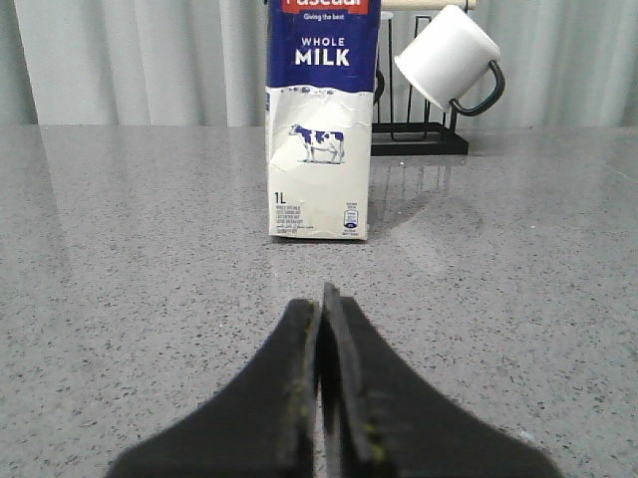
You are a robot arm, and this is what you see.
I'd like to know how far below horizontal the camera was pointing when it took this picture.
25 deg
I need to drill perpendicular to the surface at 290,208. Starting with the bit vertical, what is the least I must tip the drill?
88 deg
